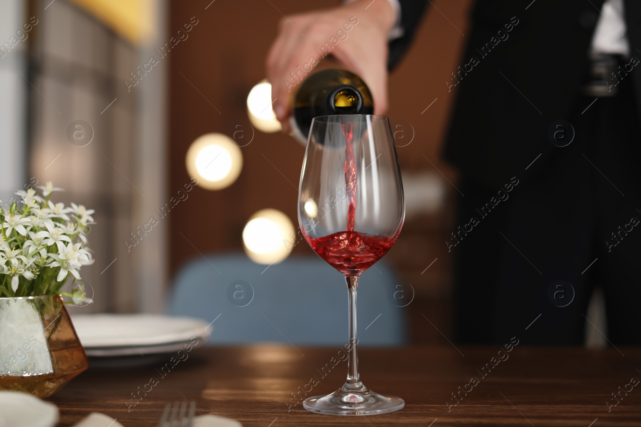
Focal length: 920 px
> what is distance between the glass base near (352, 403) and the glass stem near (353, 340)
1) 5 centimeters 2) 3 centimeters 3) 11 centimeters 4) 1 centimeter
1) 5 centimeters
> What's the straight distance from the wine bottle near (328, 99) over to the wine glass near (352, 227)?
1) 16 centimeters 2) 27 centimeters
1) 16 centimeters
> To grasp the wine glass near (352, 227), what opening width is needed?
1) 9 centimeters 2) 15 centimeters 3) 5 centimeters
1) 9 centimeters
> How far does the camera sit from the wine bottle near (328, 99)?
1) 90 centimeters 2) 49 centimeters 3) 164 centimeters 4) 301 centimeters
1) 90 centimeters
